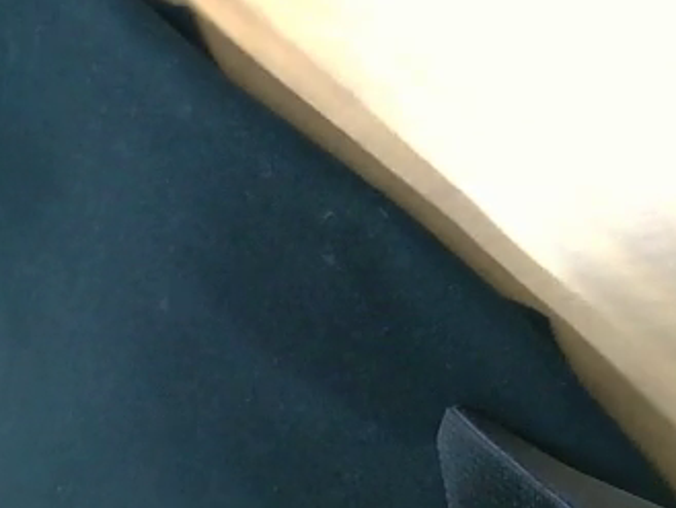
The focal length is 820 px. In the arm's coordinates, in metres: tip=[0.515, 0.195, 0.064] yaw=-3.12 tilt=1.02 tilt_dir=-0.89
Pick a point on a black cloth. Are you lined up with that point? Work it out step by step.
Black cloth: pixel (204, 346)
Where the gripper would land if lowered vertically: (328, 395)
Gap right in the picture ~ -0.039 m
Gap up in the picture ~ 0.007 m
Picture right, in the arm's axes = (cos(yaw), sin(yaw)) = (cos(-3.12), sin(-3.12)) = (-1.000, -0.022)
Picture up, in the arm's axes = (-sin(yaw), cos(yaw)) = (0.022, -1.000)
Move = gap right * picture right + gap up * picture up = -0.039 * (-1.000, -0.022) + 0.007 * (0.022, -1.000) = (0.039, -0.006) m
New position = tip + move = (0.515, 0.195) + (0.039, -0.006) = (0.554, 0.189) m
Length of the move = sqrt(0.039**2 + (-0.006)**2) = 0.039 m
Lined up (within 0.02 m)? 0.039 >= 0.02, so no
